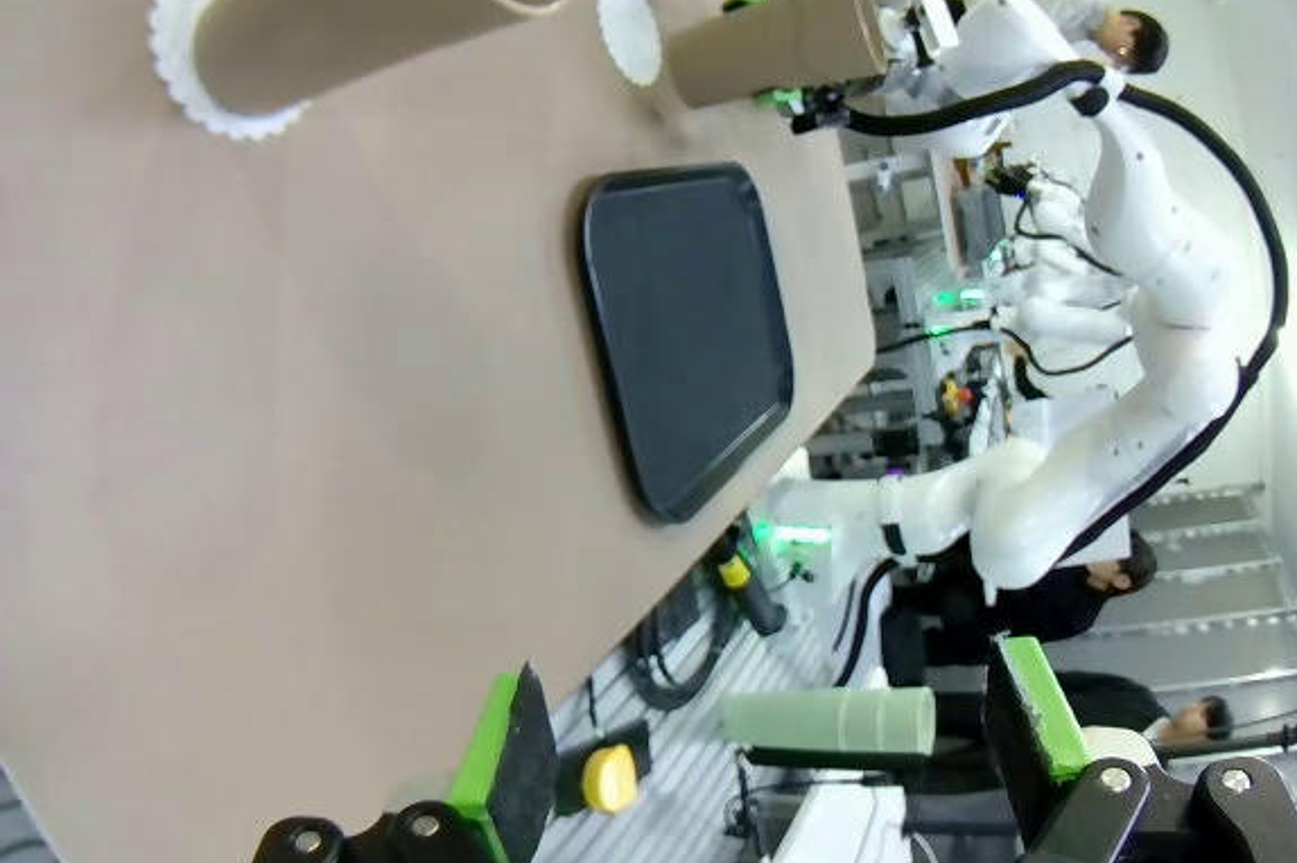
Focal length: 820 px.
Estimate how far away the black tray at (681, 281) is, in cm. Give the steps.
Physical size ≈ 26.2 cm
Edges: (656, 171), (724, 482)
Size in the image = √((724 - 656)² + (482 - 171)²) = 318 px
Distance = focal length · physical size / size in the image = 820 · 26.2 / 318 = 67.6 cm
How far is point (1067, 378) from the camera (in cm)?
252.6
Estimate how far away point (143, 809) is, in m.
0.226
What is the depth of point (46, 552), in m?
0.214
